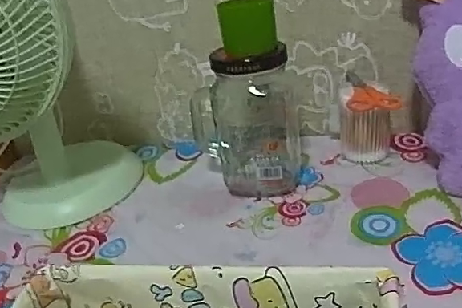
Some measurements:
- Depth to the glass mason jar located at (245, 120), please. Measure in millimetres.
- 437 millimeters
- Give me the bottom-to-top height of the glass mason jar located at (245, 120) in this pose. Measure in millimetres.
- 130 millimeters
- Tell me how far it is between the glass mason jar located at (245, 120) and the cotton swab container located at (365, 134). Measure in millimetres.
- 136 millimeters
